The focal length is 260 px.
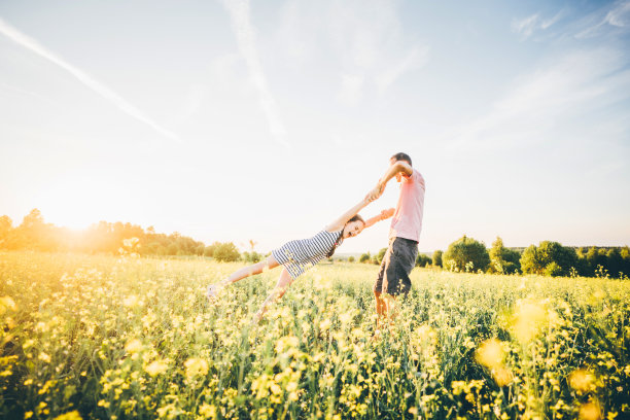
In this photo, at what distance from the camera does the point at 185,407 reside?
1.70 metres

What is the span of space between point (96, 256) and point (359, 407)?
1168cm

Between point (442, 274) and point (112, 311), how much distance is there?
5.55 meters

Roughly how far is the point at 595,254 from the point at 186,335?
40.5m

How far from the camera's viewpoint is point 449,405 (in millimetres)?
2045

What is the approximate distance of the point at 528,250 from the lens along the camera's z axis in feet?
77.7

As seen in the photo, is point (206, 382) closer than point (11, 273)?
Yes

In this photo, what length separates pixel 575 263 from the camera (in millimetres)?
23750

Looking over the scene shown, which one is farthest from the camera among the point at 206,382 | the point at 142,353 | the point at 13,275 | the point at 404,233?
the point at 13,275

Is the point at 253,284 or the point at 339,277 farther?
the point at 339,277

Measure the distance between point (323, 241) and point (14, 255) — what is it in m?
10.9

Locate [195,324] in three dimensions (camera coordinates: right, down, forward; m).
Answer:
(-0.95, 0.90, 2.03)

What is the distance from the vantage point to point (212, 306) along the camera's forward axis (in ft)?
7.26

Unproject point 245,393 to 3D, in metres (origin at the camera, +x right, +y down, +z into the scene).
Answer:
(-0.55, 1.45, 2.04)

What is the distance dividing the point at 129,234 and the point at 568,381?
39.1m

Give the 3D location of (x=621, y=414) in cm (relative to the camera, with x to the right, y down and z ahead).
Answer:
(217, 145, 183)

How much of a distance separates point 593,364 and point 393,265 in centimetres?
204

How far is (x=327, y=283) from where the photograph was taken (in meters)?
2.08

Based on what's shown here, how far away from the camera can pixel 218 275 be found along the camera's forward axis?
4.15 metres

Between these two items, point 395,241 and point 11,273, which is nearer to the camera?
point 395,241

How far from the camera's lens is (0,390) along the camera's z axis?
1728mm

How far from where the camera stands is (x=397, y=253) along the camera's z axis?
3.71m

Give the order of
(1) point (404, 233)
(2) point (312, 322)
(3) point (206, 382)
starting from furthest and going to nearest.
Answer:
1. (1) point (404, 233)
2. (2) point (312, 322)
3. (3) point (206, 382)
